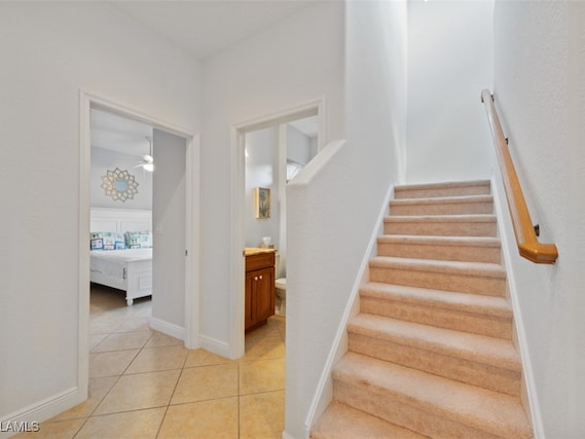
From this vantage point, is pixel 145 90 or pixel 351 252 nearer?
pixel 351 252

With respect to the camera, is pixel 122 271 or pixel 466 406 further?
pixel 122 271

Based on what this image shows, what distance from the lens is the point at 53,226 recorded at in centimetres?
161

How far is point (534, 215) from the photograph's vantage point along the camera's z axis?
107 centimetres

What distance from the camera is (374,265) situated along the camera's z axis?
2.00 metres

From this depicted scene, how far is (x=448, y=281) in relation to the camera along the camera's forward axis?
1.73 m

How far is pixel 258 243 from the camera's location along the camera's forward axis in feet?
12.6

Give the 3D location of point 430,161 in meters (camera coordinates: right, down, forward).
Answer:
(1.86, -0.78, 3.46)

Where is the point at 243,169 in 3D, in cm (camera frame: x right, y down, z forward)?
(-44, -45, 233)

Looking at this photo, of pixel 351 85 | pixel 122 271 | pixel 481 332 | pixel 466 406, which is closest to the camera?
pixel 466 406

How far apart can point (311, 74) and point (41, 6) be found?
66.2 inches

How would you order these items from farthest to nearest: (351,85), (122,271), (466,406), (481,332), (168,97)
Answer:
(122,271), (168,97), (351,85), (481,332), (466,406)

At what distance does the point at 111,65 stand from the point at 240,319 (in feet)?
7.25

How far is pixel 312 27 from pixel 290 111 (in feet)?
2.02

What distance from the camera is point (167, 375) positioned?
78.9 inches

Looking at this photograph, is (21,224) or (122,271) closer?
(21,224)

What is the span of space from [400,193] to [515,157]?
4.67ft

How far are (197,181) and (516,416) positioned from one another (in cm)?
256

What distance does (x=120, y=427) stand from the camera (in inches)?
59.3

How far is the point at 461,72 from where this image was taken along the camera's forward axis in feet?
10.7

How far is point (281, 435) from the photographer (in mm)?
1424

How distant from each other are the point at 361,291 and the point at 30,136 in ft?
7.40

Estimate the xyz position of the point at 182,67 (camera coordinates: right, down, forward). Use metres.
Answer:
(-0.99, -1.38, 2.37)
